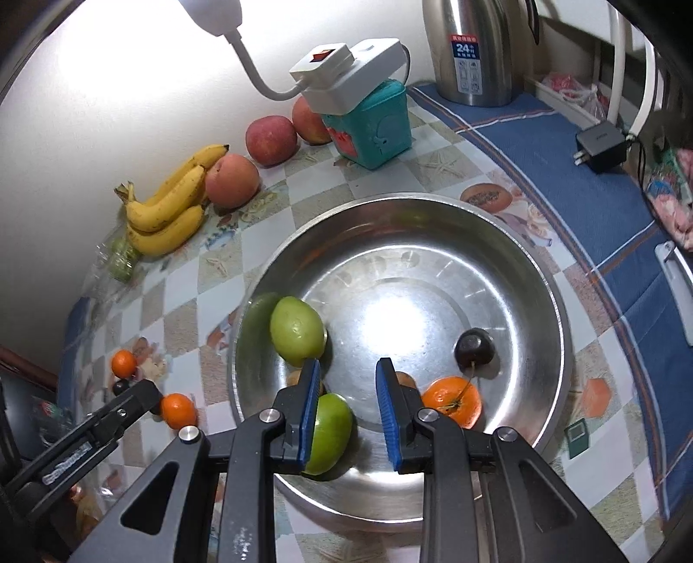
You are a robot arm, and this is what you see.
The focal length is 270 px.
**How far away from the viewer does point (404, 477) sit? A rough figure will do. Reply in plain English.**
Point (404, 477) is at a depth of 14 cm.

**Point (241, 411) or point (301, 186), which one's closer? Reply in plain English.**
Comparing point (301, 186) with point (241, 411), the nearer to the camera is point (241, 411).

**Are the camera and point (267, 114) separated by more than 22 cm?**
Yes.

**Is point (373, 85) more than 40 cm from where the picture was taken?**
No.

**Checking: how far is point (202, 380) from my camera right now? A rough figure will do. Reply in plain English.**
From where the picture was taken, point (202, 380) is about 22 cm away.

**What is the distance between the camera and point (270, 127)? A rough figure will do. Reply in plain English.**
Point (270, 127) lies at roughly 29 cm from the camera.

**I'm wondering how far point (301, 186) is from point (202, 380). A rough figure will do. Reply in plain English.**
Taking depth into account, point (202, 380) and point (301, 186) are 24 cm apart.

